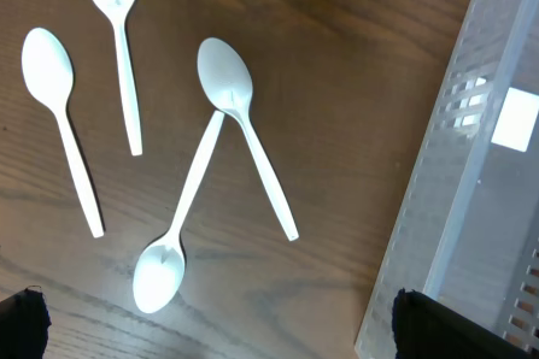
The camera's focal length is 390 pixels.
### Could you work out how far sideways the hand must move to line up with the white spoon at (48, 75)?
It comes to 12.8 centimetres to the left.

### Looking down the gripper's axis, how far ahead of the tips is the white spoon at (48, 75)?
Roughly 23.0 centimetres.

